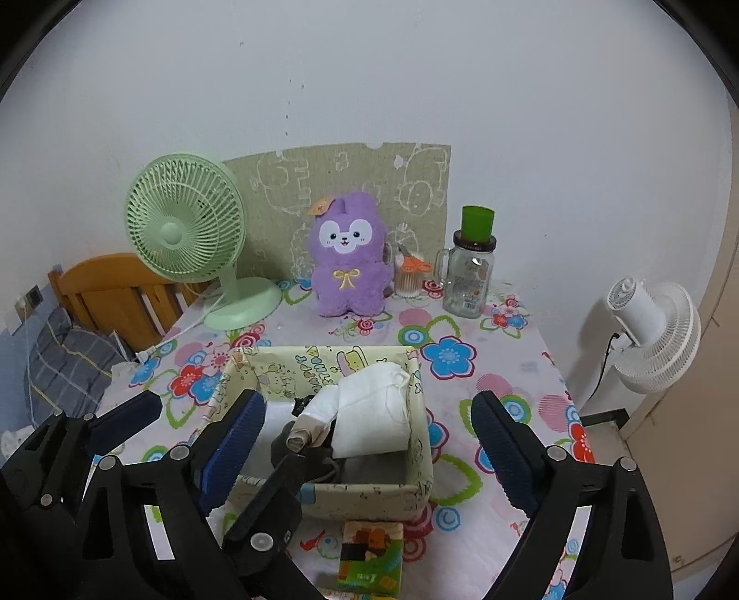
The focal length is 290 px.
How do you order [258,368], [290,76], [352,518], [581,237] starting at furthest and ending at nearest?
[581,237] → [290,76] → [258,368] → [352,518]

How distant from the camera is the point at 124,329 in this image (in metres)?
0.736

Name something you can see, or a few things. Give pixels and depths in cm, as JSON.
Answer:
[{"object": "squarish paper-covered box", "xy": [370, 496], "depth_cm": 16.8}, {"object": "desk", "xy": [508, 332], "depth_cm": 44.7}, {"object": "fuzzy purple plush", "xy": [349, 263], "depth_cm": 46.3}, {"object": "white folded cloth", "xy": [374, 416], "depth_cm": 23.7}]

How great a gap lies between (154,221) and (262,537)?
43.0 cm

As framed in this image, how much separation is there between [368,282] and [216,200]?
0.275 metres

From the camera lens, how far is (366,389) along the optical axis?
264 millimetres

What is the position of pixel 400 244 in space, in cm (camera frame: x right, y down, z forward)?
(6.7, -14.6, 56.4)

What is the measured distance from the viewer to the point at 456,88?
36.9 centimetres

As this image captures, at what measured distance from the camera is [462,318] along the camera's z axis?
0.486 meters

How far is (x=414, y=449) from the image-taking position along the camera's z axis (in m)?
0.208

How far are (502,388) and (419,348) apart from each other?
0.142m

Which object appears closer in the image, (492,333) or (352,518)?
(352,518)

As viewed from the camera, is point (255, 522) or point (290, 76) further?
point (290, 76)

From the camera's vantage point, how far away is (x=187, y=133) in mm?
425

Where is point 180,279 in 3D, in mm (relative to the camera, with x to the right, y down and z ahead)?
(-314, -62, 402)

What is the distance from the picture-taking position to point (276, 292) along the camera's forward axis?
21.89 inches

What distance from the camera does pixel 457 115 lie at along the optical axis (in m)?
0.402

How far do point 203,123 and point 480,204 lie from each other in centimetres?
59.6
